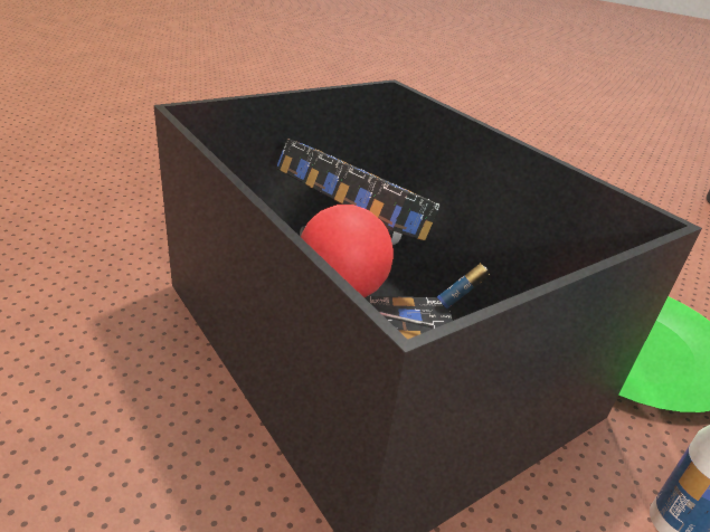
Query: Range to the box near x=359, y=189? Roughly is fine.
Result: ~519 mm
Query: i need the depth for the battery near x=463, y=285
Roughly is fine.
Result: ~513 mm
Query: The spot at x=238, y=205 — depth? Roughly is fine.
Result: ~439 mm
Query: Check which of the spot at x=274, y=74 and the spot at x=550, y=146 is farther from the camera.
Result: the spot at x=274, y=74
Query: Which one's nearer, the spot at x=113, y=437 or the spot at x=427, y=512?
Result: the spot at x=427, y=512
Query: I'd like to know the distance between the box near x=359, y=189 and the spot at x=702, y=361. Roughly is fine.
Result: ~448 mm
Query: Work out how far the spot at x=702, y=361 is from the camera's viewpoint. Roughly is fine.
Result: ~649 mm
